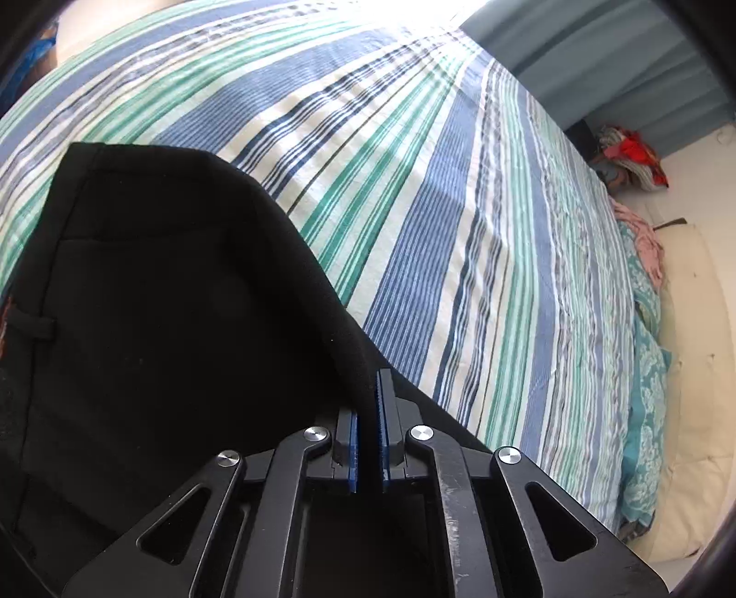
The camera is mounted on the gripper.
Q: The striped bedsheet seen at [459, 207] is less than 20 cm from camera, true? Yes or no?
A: no
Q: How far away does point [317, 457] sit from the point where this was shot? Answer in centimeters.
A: 7.3 cm
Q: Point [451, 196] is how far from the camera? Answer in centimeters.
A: 25.4 cm
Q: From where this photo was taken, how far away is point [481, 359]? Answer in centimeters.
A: 21.7 cm
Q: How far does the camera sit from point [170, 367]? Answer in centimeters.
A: 11.4 cm
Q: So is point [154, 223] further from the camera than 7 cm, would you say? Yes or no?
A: yes
